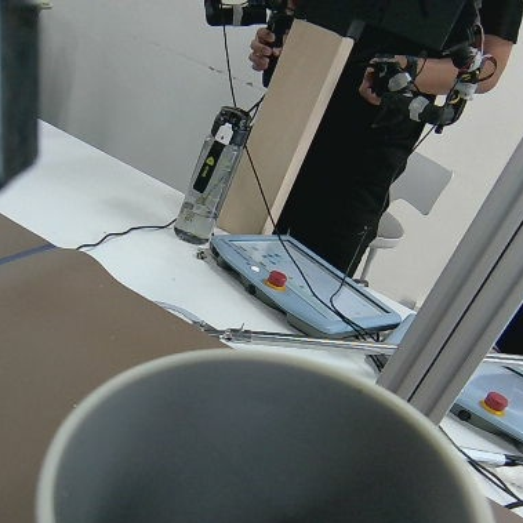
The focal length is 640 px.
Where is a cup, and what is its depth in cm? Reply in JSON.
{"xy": [244, 504], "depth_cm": 16.3}
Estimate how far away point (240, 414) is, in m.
0.154
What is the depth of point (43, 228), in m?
0.997
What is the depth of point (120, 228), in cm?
110.3
